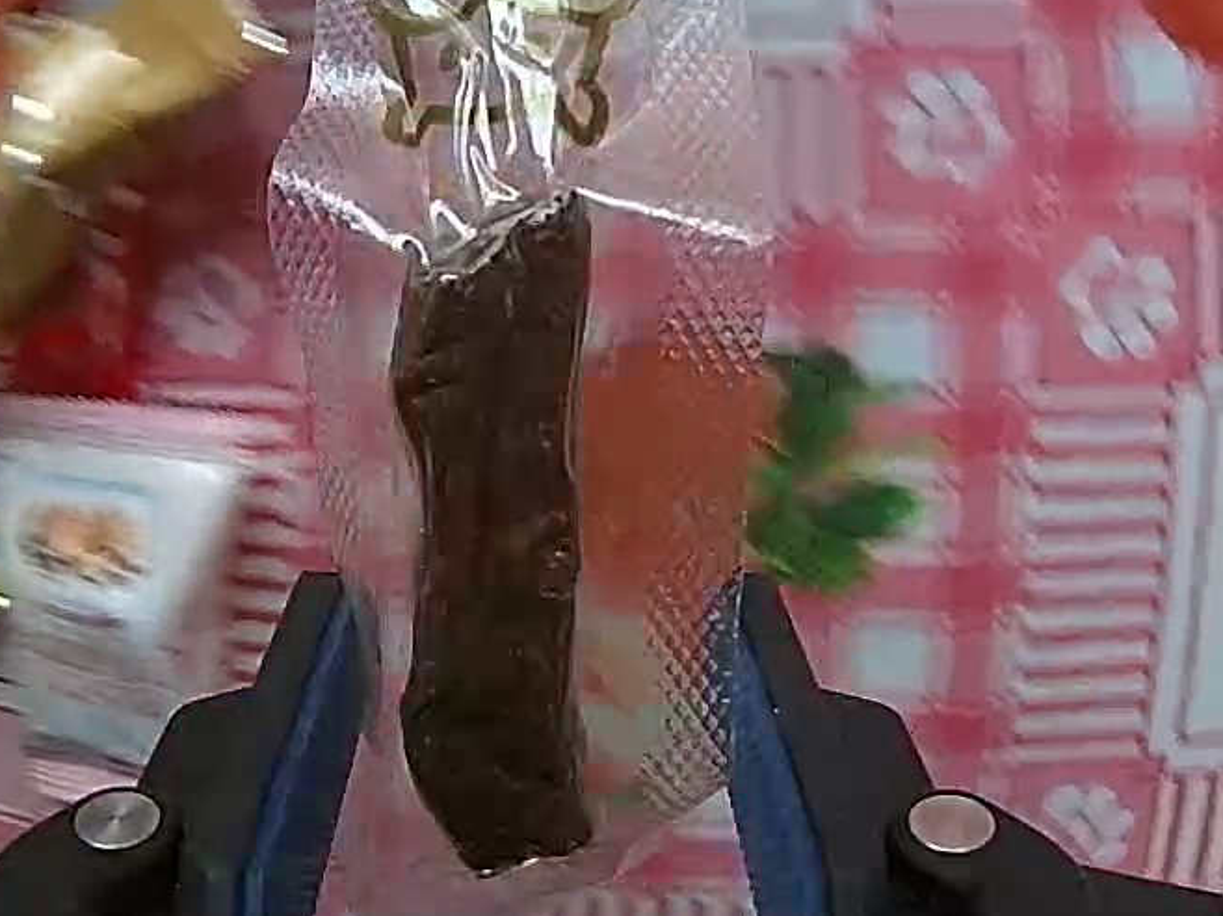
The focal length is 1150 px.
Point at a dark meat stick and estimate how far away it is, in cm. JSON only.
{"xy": [508, 510], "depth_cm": 10.4}
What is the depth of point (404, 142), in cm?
10.5
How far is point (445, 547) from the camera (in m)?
0.10
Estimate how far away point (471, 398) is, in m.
0.10
